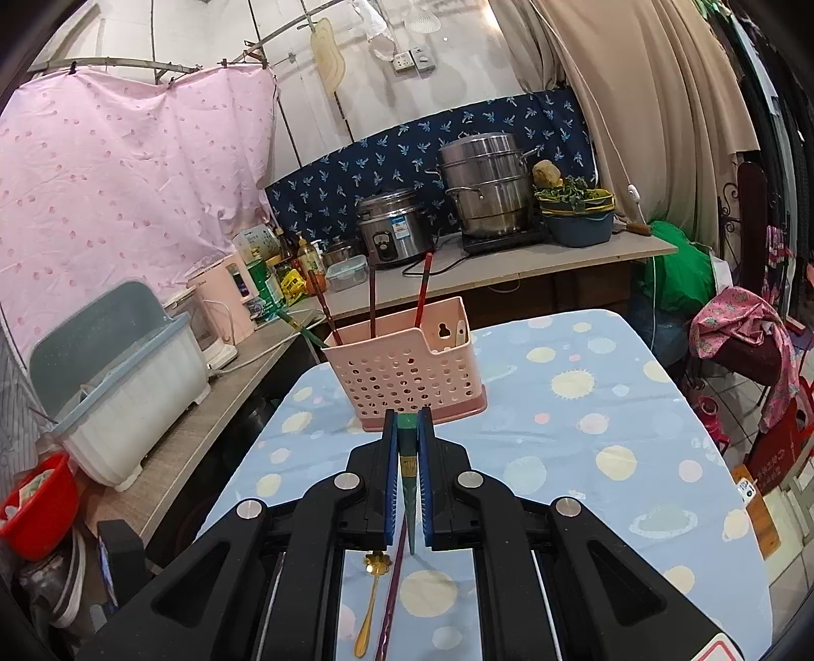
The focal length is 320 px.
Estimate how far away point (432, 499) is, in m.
0.071
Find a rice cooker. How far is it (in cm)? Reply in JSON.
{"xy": [389, 227], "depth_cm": 101.5}
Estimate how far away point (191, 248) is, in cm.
84.6
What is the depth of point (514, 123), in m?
0.991
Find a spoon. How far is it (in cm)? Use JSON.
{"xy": [374, 585], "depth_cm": 23.8}
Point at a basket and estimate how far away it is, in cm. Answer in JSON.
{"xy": [407, 371], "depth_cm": 39.0}
